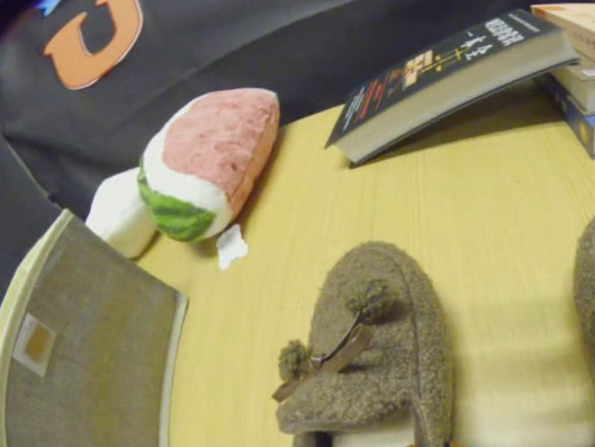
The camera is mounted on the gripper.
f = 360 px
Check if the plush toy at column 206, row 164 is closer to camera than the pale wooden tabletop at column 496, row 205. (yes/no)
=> No
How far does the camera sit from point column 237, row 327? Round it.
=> 29 centimetres
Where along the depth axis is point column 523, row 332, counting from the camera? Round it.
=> 15 centimetres
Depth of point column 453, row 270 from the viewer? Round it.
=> 21 centimetres
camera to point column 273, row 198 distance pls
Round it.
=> 44 centimetres
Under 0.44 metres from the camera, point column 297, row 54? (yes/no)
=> No
